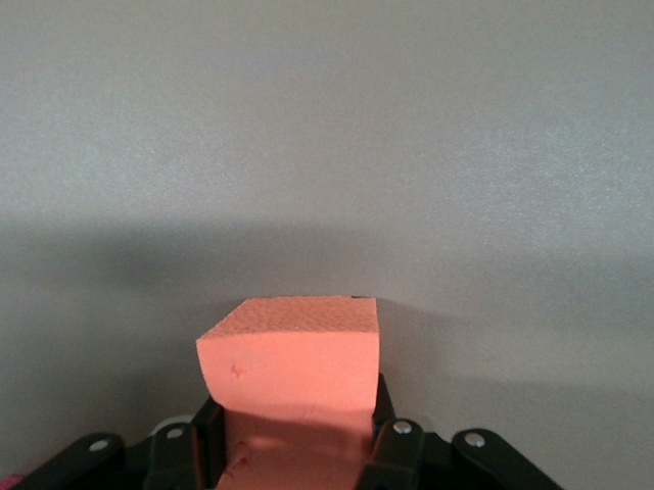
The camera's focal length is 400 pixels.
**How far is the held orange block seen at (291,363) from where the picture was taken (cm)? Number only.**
12.0

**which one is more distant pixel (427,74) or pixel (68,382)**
pixel (68,382)

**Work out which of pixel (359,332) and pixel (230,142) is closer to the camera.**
pixel (359,332)

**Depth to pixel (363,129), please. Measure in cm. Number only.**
17.2

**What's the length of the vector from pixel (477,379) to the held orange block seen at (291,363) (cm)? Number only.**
9.6

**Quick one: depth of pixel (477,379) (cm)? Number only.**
17.4

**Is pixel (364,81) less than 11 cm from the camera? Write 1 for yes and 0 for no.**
0

